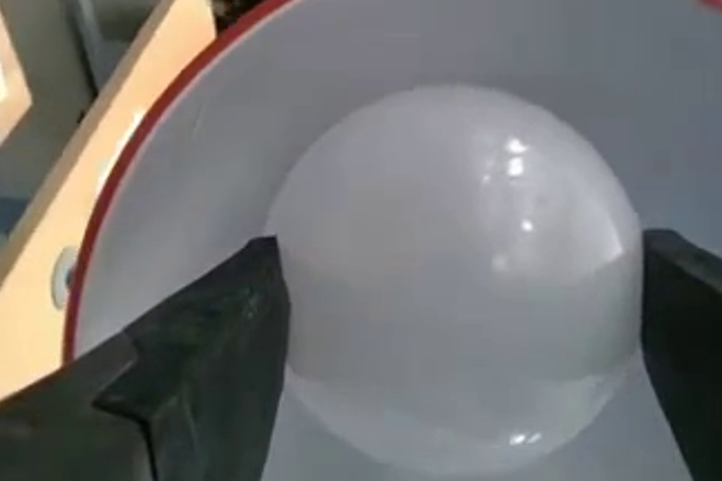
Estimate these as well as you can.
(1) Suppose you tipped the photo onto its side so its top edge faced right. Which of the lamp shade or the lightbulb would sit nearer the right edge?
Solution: the lamp shade
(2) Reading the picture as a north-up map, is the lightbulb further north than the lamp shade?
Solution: no
